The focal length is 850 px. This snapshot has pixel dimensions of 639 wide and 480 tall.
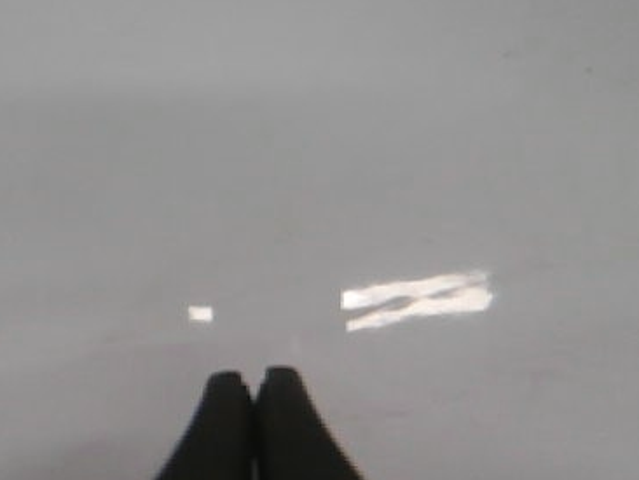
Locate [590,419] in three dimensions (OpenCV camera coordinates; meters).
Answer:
(0.049, 0.032, 0.162)

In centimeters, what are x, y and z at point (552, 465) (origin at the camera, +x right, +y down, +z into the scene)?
(4.2, 4.1, 16.2)

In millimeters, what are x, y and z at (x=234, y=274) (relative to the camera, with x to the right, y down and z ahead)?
(-16, 7, 159)

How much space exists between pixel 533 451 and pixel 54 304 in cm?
9.2

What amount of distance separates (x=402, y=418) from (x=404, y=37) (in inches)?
2.75

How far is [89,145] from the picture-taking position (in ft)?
0.51

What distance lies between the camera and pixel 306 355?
16.1 centimetres

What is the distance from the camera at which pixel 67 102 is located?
0.15m

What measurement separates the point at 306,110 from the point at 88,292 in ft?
0.17

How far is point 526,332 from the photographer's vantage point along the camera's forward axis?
16.0 cm

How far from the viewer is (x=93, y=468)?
0.527 feet

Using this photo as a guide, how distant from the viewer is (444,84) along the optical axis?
0.513 ft

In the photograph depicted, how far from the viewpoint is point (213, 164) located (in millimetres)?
157

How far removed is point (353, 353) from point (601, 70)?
2.66 inches

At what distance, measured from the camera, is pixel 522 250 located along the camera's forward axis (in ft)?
0.52

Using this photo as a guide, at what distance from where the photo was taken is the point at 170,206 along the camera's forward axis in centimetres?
15.7

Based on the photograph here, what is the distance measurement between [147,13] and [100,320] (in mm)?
58

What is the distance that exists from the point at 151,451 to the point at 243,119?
6.4cm
